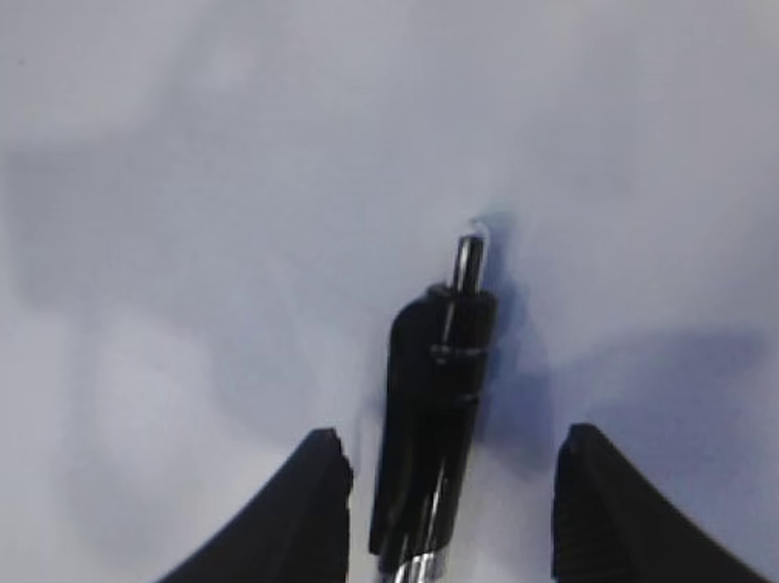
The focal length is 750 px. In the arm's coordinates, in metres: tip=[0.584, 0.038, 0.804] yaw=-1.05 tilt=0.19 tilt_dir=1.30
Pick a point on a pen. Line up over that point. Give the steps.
Pen: at (441, 333)
Where the gripper would land: (446, 448)
Error right in the image ≈ 0.000 m
Error up in the image ≈ 0.020 m
Image right, in the arm's axes = (cos(yaw), sin(yaw)) = (cos(-1.05), sin(-1.05)) = (0.498, -0.867)
Image up, in the arm's axes = (-sin(yaw), cos(yaw)) = (0.867, 0.498)
Move = error right * image right + error up * image up = 0.000 * (0.498, -0.867) + 0.020 * (0.867, 0.498) = (0.017, 0.010) m
Target = tip + move = (0.584, 0.038) + (0.017, 0.010) = (0.601, 0.048) m
Distance to move = sqrt(0.017^2 + 0.010^2) = 0.01972 m
Already lined up (within 0.02 m)? 0.01972 < 0.02, so yes
